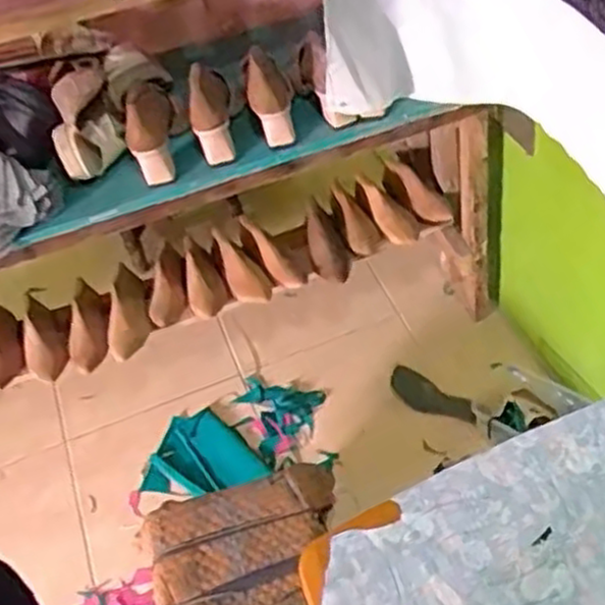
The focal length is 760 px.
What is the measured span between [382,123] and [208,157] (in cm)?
29.5

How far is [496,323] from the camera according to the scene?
177.9 cm

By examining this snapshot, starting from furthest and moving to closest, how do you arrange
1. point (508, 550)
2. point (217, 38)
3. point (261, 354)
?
point (261, 354), point (217, 38), point (508, 550)

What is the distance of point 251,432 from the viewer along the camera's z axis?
1693 millimetres

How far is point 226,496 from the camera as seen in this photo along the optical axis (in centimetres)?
127.7

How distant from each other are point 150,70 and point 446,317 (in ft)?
2.890

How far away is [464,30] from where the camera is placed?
1.342 metres

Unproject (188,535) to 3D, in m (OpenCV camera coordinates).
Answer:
(-0.177, 0.381, 1.242)

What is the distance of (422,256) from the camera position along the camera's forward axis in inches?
75.04

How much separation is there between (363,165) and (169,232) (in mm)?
565

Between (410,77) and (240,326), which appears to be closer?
(410,77)

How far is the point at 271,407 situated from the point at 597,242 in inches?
31.93

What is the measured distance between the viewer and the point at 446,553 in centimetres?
64.3

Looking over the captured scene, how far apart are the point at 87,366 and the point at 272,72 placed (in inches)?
27.81

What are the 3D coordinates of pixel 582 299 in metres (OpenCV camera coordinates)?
(0.634, -0.005, 1.643)

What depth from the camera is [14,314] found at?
1.767 m

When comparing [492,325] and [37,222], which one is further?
[492,325]

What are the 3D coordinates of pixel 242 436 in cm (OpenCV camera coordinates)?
(-12.2, 30.1, 169.3)

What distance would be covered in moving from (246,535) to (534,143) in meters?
0.894

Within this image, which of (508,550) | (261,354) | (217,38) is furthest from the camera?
(261,354)

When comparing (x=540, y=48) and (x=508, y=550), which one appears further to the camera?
(x=540, y=48)

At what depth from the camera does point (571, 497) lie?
25.87 inches

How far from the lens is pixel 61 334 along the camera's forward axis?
5.688 feet
